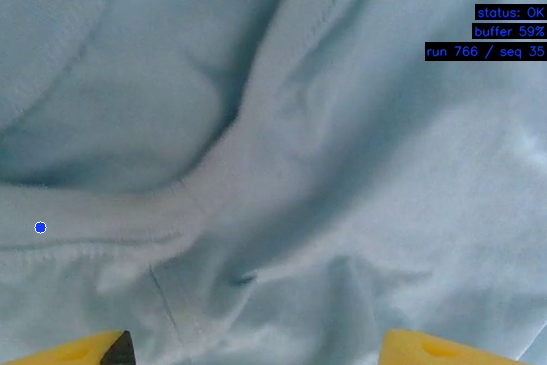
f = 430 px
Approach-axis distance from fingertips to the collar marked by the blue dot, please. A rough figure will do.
4 cm
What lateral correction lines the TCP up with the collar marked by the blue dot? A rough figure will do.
left by 7 cm
